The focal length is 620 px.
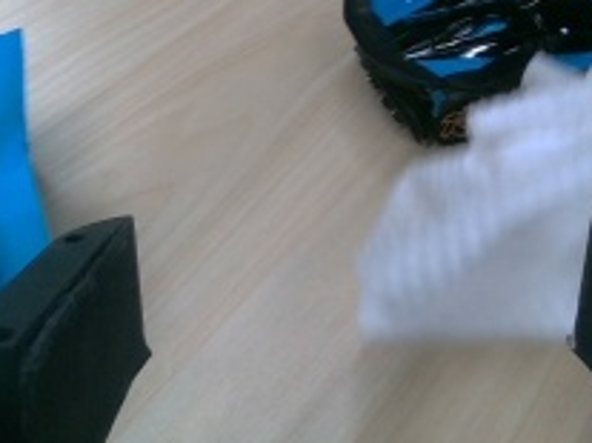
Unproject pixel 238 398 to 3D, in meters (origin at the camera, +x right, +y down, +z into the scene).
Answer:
(-0.016, 0.048, 0.169)

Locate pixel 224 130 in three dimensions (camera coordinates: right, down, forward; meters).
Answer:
(-0.026, -0.034, 0.227)

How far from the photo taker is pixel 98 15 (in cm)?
26.5

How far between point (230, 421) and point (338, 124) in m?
0.115

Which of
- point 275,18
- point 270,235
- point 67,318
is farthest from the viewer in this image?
point 275,18

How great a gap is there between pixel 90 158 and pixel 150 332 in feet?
0.239

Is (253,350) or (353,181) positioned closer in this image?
(253,350)

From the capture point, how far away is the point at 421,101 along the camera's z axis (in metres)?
0.207

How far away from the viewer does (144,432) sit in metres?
0.163

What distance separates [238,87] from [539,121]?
13.5 centimetres

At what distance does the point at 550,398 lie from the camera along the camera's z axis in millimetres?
171

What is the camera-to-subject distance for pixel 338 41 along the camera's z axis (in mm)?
259

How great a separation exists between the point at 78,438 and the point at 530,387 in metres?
0.137

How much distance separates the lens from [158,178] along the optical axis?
213 mm

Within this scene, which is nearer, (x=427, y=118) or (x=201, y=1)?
(x=427, y=118)

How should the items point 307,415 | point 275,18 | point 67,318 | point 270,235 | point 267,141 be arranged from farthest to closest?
point 275,18 → point 267,141 → point 270,235 → point 307,415 → point 67,318

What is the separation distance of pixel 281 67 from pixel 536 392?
0.152 meters

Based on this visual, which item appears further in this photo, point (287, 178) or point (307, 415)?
point (287, 178)

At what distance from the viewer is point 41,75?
0.797 feet

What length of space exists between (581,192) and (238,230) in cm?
10.7

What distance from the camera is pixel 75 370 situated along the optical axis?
7.2cm

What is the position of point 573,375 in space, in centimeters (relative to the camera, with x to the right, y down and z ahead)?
(7.8, 4.4, 17.5)

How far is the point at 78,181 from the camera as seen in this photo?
8.36 inches
